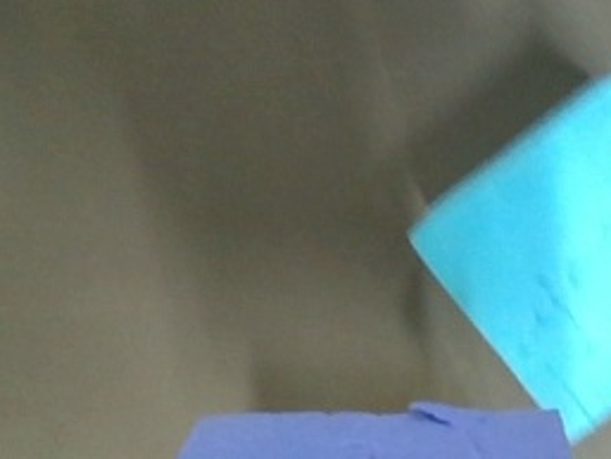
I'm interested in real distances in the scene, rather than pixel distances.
* **the spot at (462, 300) ↔ the spot at (184, 267) distance:** 0.105 m
* **range the spot at (353, 334) to the spot at (609, 357):** 0.092 m
* **camera-nearest of the spot at (462, 300) and the spot at (184, 267):** The spot at (462, 300)
* **relative depth the spot at (200, 101) wrt the spot at (338, 419):** 0.115 m
* **point-to-point distance the spot at (200, 101)–the spot at (246, 357):** 0.077 m
* **closest to lens, the spot at (353, 334) or the spot at (609, 357):** The spot at (609, 357)
* **the spot at (246, 357) z-depth:** 0.284 m
